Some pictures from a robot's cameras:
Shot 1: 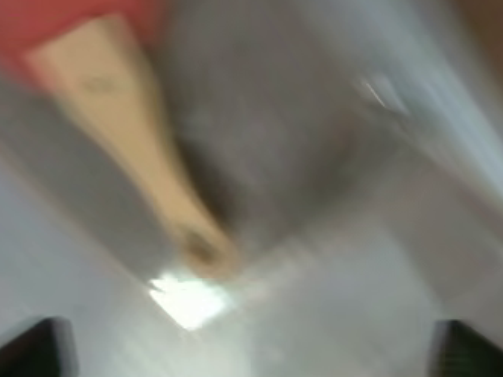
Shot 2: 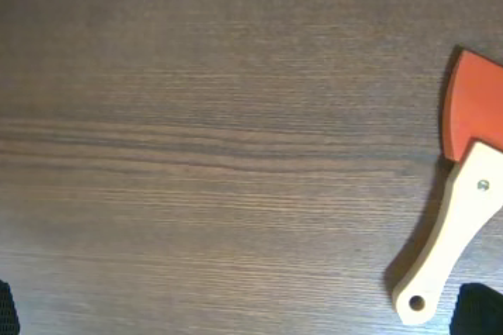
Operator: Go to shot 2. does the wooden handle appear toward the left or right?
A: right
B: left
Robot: A: right
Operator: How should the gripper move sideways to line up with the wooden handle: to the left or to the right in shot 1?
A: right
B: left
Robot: B: left
